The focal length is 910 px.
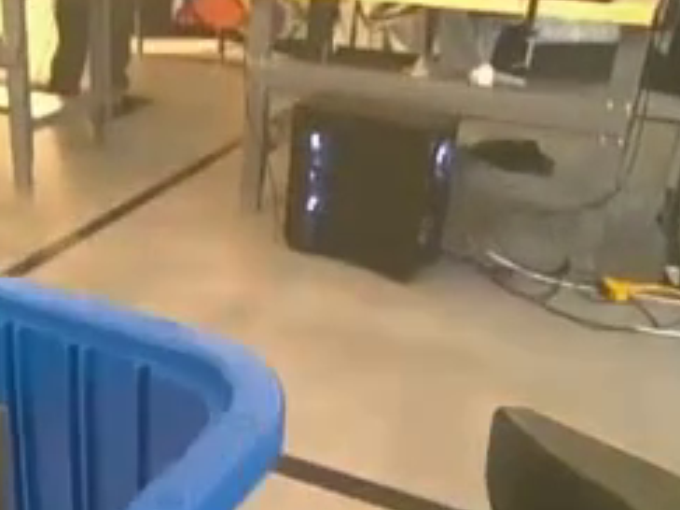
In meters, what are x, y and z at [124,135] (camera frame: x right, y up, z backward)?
(-0.952, 0.524, -3.916)

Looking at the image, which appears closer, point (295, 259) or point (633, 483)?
point (633, 483)

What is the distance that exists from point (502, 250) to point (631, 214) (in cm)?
45.0

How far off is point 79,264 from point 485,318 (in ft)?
4.01

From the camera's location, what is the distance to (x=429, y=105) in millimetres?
2859

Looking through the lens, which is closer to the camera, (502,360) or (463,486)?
(463,486)

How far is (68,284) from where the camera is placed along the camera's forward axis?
260.4cm

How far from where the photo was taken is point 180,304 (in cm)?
256.4

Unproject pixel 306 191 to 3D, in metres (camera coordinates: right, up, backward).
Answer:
(-0.118, 0.197, -2.921)

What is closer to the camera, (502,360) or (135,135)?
(502,360)

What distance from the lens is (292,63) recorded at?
300.8 cm

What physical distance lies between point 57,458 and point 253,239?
2.66m

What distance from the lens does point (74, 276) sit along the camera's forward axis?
2.66 metres

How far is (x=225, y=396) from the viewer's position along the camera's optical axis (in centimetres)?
31.4

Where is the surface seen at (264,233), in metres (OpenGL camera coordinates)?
(-0.265, 0.069, -3.073)

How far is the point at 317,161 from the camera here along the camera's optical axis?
2866 millimetres

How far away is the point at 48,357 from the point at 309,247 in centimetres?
263.4

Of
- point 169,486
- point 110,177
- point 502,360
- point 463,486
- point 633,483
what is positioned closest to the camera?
point 633,483

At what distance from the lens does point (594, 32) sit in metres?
2.97

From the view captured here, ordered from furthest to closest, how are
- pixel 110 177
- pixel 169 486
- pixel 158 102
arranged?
pixel 158 102 > pixel 110 177 > pixel 169 486

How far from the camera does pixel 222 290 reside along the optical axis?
268.0cm

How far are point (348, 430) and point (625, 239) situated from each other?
1.42m

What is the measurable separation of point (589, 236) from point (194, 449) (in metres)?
2.82
